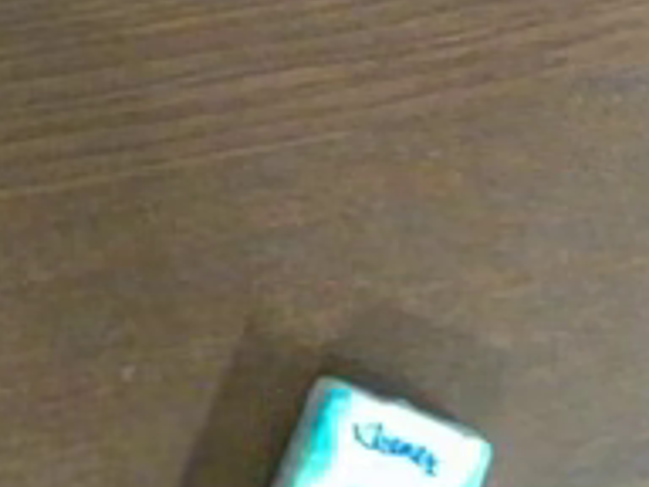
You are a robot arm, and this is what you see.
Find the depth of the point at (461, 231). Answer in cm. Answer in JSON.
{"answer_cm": 35.3}
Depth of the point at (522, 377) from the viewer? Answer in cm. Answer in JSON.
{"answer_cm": 35.4}
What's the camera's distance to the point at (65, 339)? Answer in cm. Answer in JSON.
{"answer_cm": 33.3}
